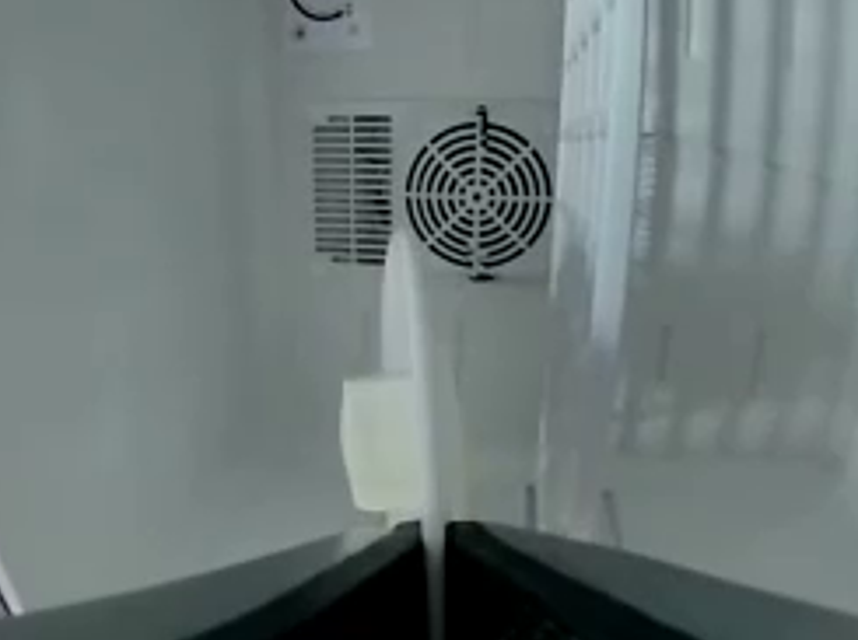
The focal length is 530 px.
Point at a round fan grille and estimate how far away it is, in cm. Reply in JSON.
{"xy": [478, 183], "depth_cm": 26.9}
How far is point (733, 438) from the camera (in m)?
0.285
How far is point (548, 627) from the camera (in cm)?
6.9
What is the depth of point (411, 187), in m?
0.276
